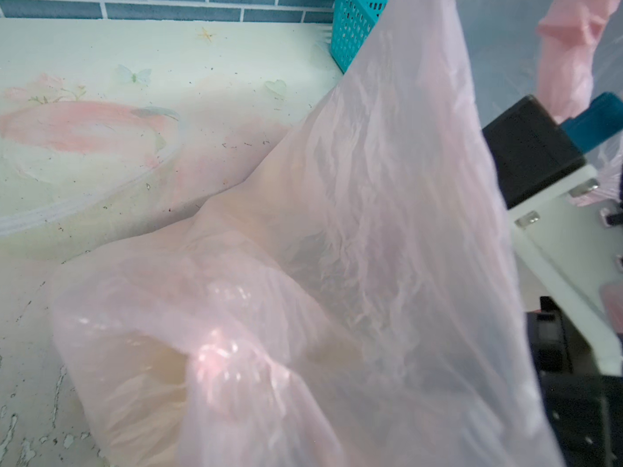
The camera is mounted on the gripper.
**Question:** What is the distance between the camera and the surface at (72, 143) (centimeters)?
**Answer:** 31.4 centimeters.

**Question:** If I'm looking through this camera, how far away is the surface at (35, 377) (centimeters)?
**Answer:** 20.5 centimeters.

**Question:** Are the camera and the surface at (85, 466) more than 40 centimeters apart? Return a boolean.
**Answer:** False

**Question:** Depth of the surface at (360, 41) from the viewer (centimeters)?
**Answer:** 47.4 centimeters.

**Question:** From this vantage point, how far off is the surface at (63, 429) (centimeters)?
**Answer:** 19.6 centimeters.

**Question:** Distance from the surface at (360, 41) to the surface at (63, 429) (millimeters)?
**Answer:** 550 millimeters.

